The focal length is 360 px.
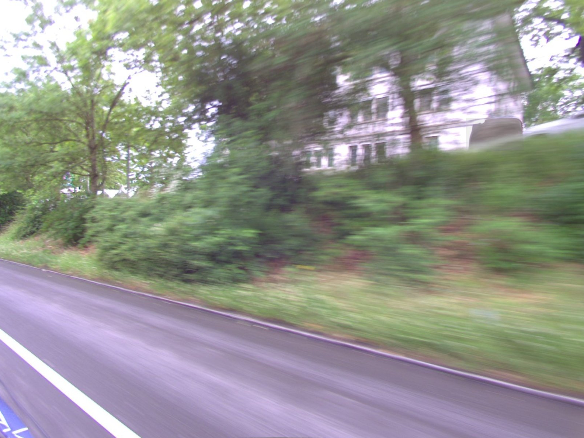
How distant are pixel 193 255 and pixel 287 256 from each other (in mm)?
2207

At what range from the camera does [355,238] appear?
7258mm

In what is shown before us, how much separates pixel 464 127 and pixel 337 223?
3.56 metres

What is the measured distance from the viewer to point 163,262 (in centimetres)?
932

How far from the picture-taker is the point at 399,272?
20.4 ft

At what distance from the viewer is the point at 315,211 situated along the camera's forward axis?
1054 centimetres

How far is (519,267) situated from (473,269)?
651 mm

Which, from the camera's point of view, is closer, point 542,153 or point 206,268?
point 206,268

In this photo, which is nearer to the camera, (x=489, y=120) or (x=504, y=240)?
(x=504, y=240)

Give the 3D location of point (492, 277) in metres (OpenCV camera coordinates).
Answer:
(3.23, 0.92, 6.01)

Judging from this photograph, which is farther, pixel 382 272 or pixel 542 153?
pixel 542 153

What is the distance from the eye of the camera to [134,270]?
1000cm

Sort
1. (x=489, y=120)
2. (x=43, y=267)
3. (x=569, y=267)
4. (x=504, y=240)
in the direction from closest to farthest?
(x=569, y=267), (x=504, y=240), (x=489, y=120), (x=43, y=267)

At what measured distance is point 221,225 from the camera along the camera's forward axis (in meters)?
8.27

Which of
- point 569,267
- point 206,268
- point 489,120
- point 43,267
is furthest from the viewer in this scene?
point 43,267

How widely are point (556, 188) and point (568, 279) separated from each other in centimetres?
250

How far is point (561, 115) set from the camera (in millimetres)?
10872

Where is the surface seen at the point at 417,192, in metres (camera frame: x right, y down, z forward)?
(2.77, -0.57, 8.18)

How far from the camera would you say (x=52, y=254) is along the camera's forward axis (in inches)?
627

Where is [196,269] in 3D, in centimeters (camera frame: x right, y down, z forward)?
(-239, 123, 899)

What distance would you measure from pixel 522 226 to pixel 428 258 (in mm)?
1519

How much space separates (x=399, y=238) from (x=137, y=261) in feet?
22.5

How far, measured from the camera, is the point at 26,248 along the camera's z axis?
20.2 meters
